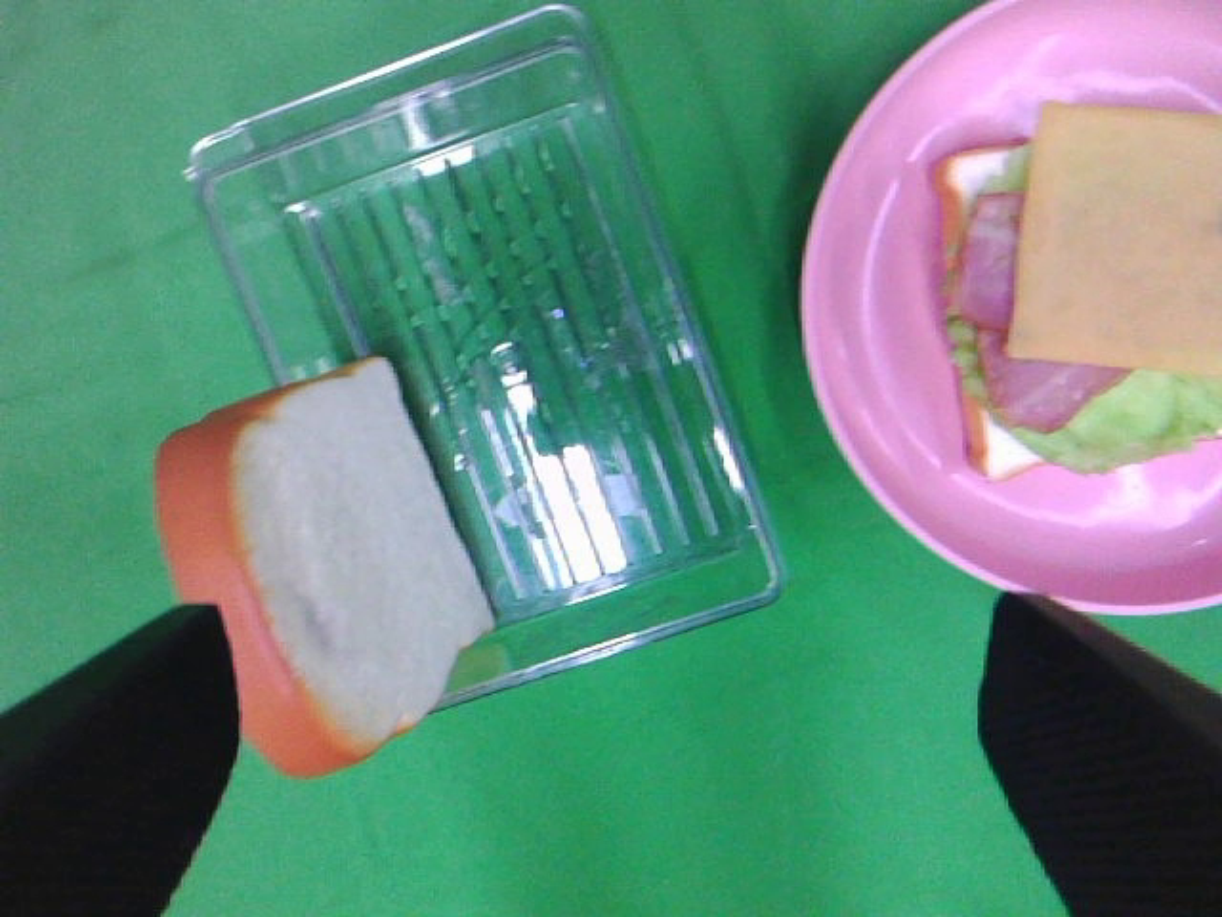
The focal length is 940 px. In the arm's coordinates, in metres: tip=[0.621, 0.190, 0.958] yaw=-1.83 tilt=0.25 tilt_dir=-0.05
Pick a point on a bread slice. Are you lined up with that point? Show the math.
Bread slice: pixel (302, 516)
Spot straight below the gripper: (628, 432)
Offset right in the image: about -0.082 m
Offset up in the image: about -0.009 m
Image right, in the arm's axes = (cos(yaw), sin(yaw)) = (cos(-1.83), sin(-1.83)) = (-0.256, -0.967)
Image up, in the arm's axes = (-sin(yaw), cos(yaw)) = (0.967, -0.256)
Move = offset right * image right + offset up * image up = -0.082 * (-0.256, -0.967) + (-0.009) * (0.967, -0.256) = (0.012, 0.082) m
Target = tip + move = (0.621, 0.190) + (0.012, 0.082) = (0.633, 0.272) m
Distance to move = sqrt(0.012^2 + 0.082^2) = 0.083 m
Lined up (within 0.02 m)? 0.083 >= 0.02, so no
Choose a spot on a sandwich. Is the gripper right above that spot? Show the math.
Sandwich: pixel (1079, 228)
Spot straight below the gripper: (628, 432)
Offset right in the image: about 0.141 m
Offset up in the image: about 0.072 m
Image right, in the arm's axes = (cos(yaw), sin(yaw)) = (cos(-1.83), sin(-1.83)) = (-0.256, -0.967)
Image up, in the arm's axes = (-sin(yaw), cos(yaw)) = (0.967, -0.256)
Move = offset right * image right + offset up * image up = 0.141 * (-0.256, -0.967) + 0.072 * (0.967, -0.256) = (0.034, -0.155) m
Target = tip + move = (0.621, 0.190) + (0.034, -0.155) = (0.655, 0.035) m
Distance to move = sqrt(0.034^2 + (-0.155)^2) = 0.159 m
Lined up (within 0.02 m)? 0.159 >= 0.02, so no
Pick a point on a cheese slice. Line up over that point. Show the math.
Cheese slice: pixel (1117, 287)
Spot straight below the gripper: (628, 432)
Offset right in the image: about 0.153 m
Offset up in the image: about 0.054 m
Image right, in the arm's axes = (cos(yaw), sin(yaw)) = (cos(-1.83), sin(-1.83)) = (-0.256, -0.967)
Image up, in the arm's axes = (-sin(yaw), cos(yaw)) = (0.967, -0.256)
Move = offset right * image right + offset up * image up = 0.153 * (-0.256, -0.967) + 0.054 * (0.967, -0.256) = (0.013, -0.162) m
Target = tip + move = (0.621, 0.190) + (0.013, -0.162) = (0.634, 0.028) m
Distance to move = sqrt(0.013^2 + (-0.162)^2) = 0.163 m
Lined up before moving (within 0.02 m)? 0.163 >= 0.02, so no
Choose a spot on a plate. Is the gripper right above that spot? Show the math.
Plate: pixel (1121, 543)
Spot straight below the gripper: (628, 432)
Offset right in the image: about 0.172 m
Offset up in the image: about -0.034 m
Image right, in the arm's axes = (cos(yaw), sin(yaw)) = (cos(-1.83), sin(-1.83)) = (-0.256, -0.967)
Image up, in the arm's axes = (-sin(yaw), cos(yaw)) = (0.967, -0.256)
Move = offset right * image right + offset up * image up = 0.172 * (-0.256, -0.967) + (-0.034) * (0.967, -0.256) = (-0.077, -0.158) m
Target = tip + move = (0.621, 0.190) + (-0.077, -0.158) = (0.544, 0.032) m
Distance to move = sqrt((-0.077)^2 + (-0.158)^2) = 0.176 m
Lined up (within 0.02 m)? 0.176 >= 0.02, so no
